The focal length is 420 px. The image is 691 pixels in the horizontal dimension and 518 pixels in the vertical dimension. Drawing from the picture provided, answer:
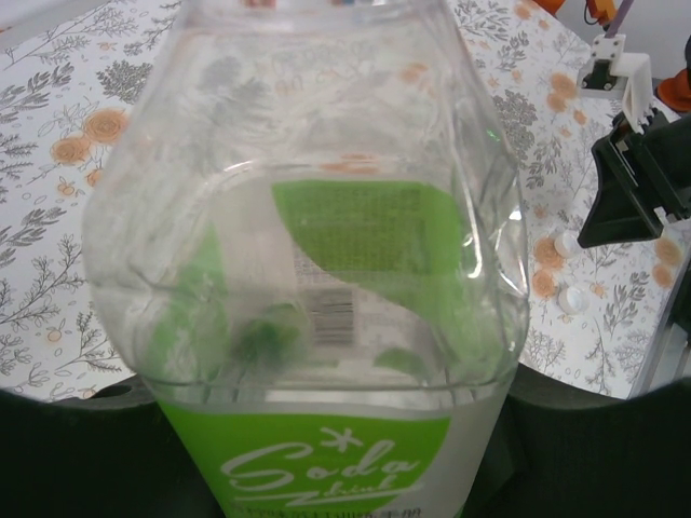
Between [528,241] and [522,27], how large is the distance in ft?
1.192

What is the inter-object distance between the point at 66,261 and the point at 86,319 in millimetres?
55

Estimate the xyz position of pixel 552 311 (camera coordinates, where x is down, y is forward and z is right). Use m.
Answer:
(0.055, 0.453, 0.227)

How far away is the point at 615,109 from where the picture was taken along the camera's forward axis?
0.610 metres

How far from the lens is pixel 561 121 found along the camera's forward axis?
570 mm

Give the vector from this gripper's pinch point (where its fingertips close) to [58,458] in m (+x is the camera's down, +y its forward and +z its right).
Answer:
(-0.003, -0.116, -0.024)

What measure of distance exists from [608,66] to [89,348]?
47.9 centimetres

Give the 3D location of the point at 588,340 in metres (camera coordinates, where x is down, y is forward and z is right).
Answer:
(0.087, 0.451, 0.266)

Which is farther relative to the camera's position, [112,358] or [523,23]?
[523,23]

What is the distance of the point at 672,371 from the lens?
1.519ft

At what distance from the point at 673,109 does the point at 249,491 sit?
2.821ft

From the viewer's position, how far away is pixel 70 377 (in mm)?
324

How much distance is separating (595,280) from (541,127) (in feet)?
0.697

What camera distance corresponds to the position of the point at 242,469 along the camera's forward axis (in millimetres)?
65

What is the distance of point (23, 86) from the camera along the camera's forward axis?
1.318 ft

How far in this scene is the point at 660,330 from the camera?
0.480 m

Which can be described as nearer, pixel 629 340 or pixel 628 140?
pixel 628 140

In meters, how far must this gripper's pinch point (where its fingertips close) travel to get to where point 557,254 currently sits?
0.417

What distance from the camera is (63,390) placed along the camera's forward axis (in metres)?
0.320

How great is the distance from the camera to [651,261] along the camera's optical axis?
0.515 meters

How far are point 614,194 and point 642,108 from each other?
0.245ft

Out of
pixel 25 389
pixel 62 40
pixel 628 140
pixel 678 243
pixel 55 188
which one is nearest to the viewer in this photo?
pixel 25 389

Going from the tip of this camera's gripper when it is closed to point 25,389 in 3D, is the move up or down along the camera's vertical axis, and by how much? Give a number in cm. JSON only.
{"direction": "down", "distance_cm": 7.8}

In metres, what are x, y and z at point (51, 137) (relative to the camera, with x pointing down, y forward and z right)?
(-0.114, 0.390, -0.271)

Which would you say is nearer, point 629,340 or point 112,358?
point 112,358

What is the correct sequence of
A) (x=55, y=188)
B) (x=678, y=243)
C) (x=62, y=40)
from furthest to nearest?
(x=678, y=243) > (x=62, y=40) > (x=55, y=188)

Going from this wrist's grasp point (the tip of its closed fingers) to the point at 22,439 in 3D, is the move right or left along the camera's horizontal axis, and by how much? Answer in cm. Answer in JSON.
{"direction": "left", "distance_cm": 2.6}
